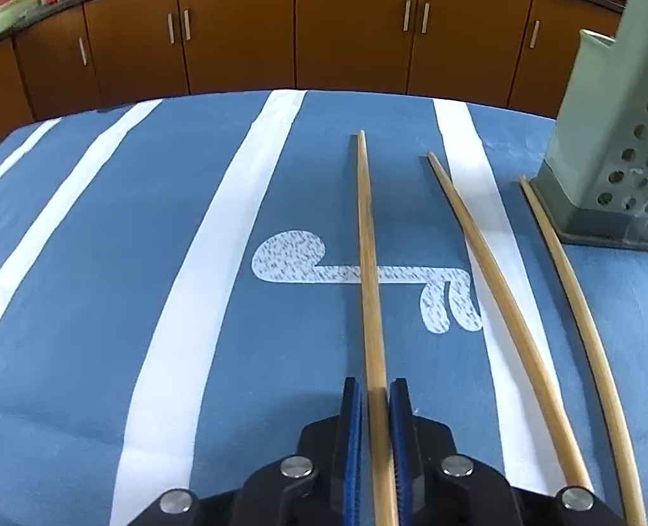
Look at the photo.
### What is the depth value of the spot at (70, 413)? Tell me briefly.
Somewhere near 123 mm.

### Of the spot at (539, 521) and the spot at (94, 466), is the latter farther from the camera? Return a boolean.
true

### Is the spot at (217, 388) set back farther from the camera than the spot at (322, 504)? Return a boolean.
true

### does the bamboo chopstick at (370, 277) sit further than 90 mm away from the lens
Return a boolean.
true

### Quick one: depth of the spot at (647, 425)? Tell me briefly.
It's roughly 108 mm from the lens.

